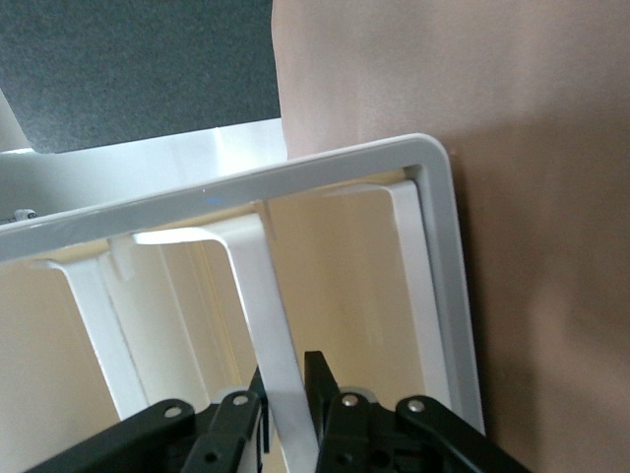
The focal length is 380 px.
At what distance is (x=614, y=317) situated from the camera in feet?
0.369

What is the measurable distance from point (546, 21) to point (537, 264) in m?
0.079

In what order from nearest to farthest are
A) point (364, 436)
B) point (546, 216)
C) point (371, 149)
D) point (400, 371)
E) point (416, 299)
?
1. point (364, 436)
2. point (546, 216)
3. point (371, 149)
4. point (416, 299)
5. point (400, 371)

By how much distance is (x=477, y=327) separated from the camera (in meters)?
0.185

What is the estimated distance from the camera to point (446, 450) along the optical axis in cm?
9.4

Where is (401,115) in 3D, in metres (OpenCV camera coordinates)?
(0.047, -0.071, 0.216)

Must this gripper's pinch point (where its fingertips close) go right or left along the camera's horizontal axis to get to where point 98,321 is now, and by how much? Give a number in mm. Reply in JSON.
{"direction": "left", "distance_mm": 74}

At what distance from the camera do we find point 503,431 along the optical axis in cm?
18.3

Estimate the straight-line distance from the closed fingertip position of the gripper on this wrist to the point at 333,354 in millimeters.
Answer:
115

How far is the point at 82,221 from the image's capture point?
0.438 feet

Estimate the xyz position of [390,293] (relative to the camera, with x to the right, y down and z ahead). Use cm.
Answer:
(3.7, 2.7, 19.5)

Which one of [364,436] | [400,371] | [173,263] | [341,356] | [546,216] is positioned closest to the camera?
[364,436]

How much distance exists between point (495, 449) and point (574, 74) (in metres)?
0.105

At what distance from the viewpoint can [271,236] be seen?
0.496ft

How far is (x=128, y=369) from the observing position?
151 millimetres

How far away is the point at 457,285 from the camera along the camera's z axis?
174 mm

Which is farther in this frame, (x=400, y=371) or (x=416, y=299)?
(x=400, y=371)

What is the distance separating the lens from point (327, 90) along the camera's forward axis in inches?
13.28

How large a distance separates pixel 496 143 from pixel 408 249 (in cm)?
5.7

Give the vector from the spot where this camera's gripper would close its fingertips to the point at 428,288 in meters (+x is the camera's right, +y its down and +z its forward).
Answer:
(0.061, -0.040, 0.012)

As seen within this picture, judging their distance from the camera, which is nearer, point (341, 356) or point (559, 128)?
point (559, 128)

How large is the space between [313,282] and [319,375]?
124mm

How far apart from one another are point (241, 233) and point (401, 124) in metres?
0.133

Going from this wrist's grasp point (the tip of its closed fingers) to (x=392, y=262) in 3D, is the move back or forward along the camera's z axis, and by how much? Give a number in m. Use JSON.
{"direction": "forward", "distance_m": 0.020}

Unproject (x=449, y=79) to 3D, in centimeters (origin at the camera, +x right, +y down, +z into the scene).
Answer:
(5.7, -7.0, 16.5)

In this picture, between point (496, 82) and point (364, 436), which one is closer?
point (364, 436)

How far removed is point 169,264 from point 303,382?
0.149m
